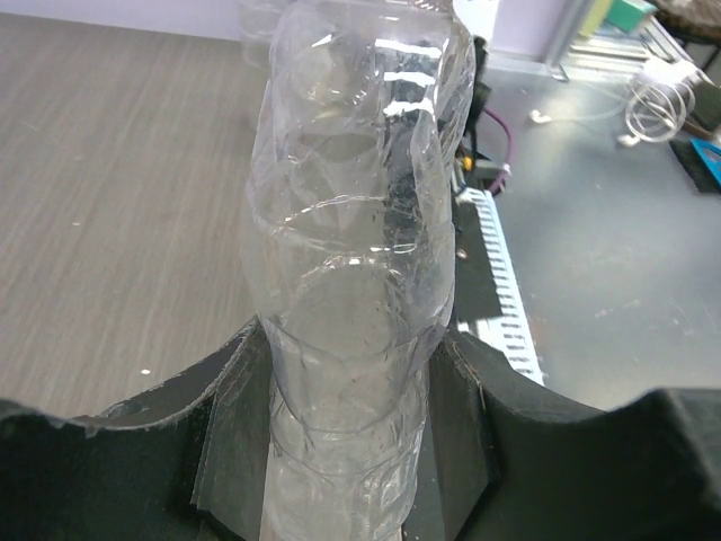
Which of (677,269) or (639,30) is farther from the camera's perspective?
(639,30)

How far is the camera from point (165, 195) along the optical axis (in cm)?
44.0

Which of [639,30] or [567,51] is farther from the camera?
[639,30]

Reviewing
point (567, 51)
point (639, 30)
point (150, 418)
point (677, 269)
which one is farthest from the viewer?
point (639, 30)

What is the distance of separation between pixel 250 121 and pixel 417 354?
47.8 centimetres

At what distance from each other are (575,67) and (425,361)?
764mm

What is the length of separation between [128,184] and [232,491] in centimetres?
43.7

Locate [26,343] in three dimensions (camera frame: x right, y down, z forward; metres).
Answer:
(-0.255, 0.053, 0.333)

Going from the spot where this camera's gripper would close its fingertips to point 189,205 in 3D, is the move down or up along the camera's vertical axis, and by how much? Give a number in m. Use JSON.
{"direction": "up", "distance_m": 0.085}

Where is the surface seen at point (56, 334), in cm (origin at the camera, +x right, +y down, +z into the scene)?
(-23.7, 4.8, 34.0)

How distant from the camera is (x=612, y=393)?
36.8 cm

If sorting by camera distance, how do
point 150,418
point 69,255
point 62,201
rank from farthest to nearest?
1. point 62,201
2. point 69,255
3. point 150,418

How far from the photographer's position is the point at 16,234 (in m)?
0.390

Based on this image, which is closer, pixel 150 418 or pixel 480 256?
pixel 150 418

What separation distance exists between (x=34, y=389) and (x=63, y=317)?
0.197ft

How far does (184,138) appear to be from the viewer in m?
0.495

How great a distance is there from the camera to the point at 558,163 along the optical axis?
0.550m

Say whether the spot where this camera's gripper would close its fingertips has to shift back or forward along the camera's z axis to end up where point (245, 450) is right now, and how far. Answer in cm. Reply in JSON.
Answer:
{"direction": "back", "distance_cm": 5.7}

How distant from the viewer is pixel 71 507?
42 mm

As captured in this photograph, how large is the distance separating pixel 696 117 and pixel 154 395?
79.6cm

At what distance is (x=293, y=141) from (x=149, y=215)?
37.8cm

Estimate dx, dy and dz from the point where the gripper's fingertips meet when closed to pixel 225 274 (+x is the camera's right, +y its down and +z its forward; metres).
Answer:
(-0.117, -0.017, 0.244)

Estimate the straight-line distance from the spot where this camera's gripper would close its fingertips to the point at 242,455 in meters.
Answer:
0.066

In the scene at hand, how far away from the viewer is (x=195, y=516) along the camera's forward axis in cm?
6.9

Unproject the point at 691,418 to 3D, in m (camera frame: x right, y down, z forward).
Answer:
(0.025, 0.011, 0.033)

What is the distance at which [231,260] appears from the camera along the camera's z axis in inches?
15.88

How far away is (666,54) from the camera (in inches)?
31.11
